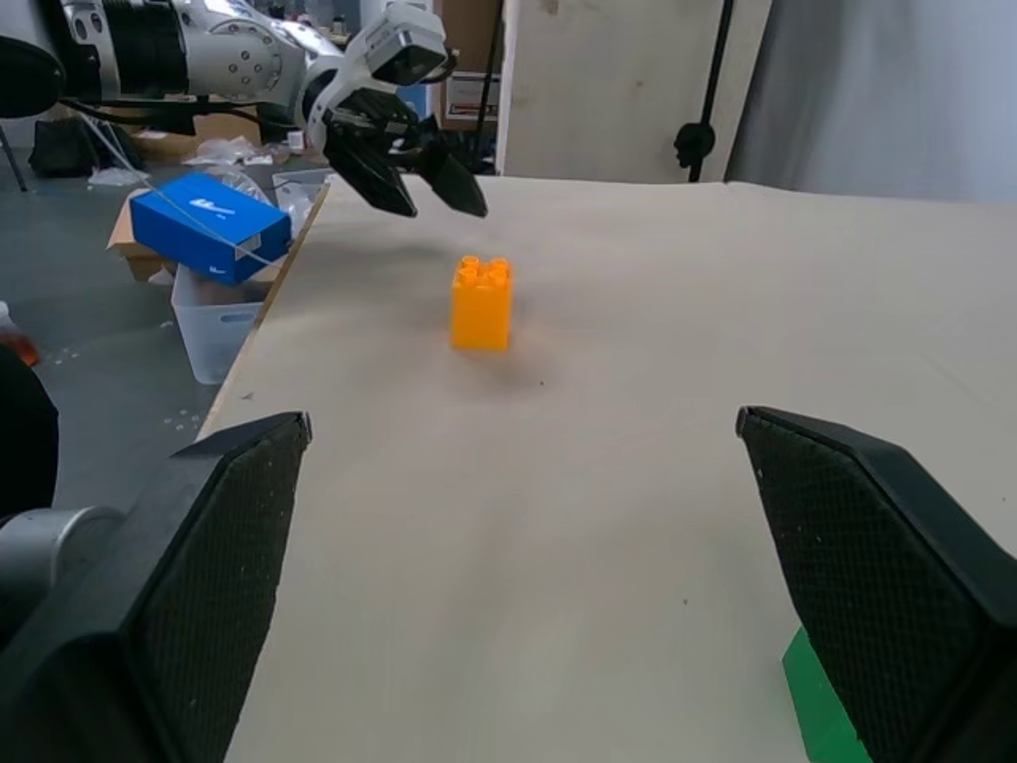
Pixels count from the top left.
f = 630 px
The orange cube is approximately 0.030 m in width.
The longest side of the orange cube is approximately 0.045 m.
